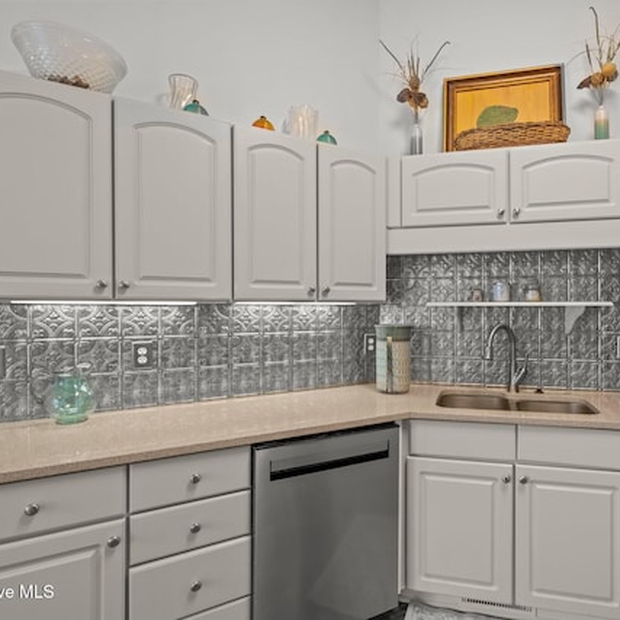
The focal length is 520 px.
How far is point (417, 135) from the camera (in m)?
2.824
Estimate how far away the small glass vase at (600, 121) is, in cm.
251.2
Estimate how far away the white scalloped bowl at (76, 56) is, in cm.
176.8
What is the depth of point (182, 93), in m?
2.139
